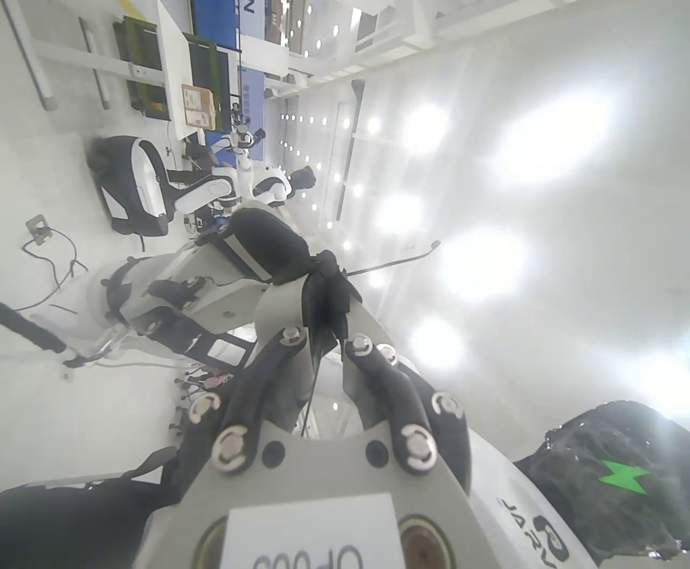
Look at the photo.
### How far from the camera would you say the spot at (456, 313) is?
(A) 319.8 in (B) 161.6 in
(B)

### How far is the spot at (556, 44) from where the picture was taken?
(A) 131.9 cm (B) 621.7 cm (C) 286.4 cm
(C)

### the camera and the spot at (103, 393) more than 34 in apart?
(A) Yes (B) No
(A)

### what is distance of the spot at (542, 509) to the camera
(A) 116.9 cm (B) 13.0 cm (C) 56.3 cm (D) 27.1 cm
(D)

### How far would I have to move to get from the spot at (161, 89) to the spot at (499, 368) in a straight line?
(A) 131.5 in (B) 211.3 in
(B)

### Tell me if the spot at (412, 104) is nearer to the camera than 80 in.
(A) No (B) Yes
(A)

